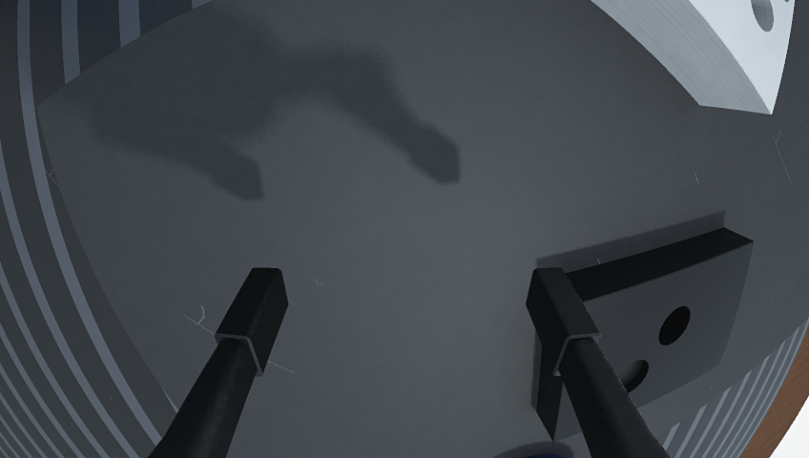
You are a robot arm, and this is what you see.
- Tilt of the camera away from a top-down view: 20°
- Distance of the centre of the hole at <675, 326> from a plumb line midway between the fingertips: 15.4 cm
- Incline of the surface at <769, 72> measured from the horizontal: 0°
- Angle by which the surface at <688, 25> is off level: 90°
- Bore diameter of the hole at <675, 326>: 2.4 cm
